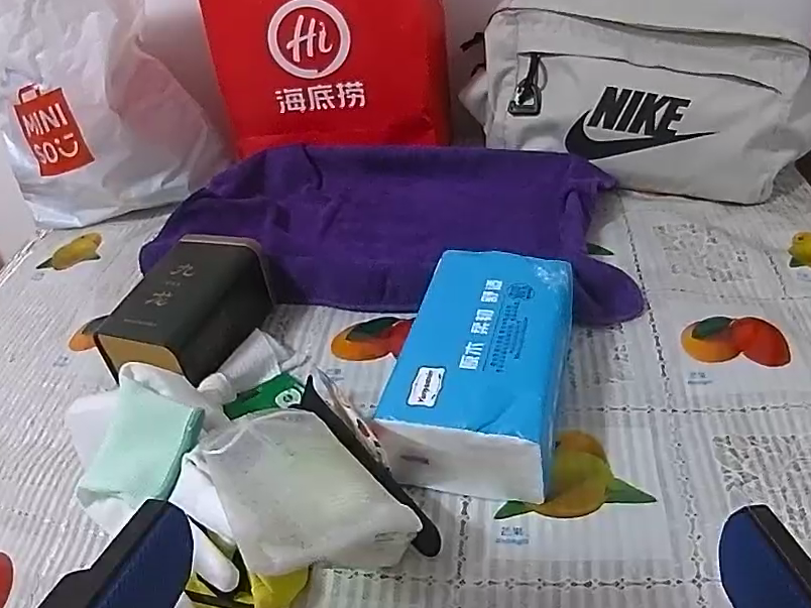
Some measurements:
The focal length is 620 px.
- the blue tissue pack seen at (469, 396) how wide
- Around 89mm.
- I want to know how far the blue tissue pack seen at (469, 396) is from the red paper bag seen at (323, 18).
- Around 418mm.
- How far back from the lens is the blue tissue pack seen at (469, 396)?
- Around 314mm.
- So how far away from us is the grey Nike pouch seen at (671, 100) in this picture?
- Around 528mm.
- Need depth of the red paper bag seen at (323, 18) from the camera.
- Around 531mm.
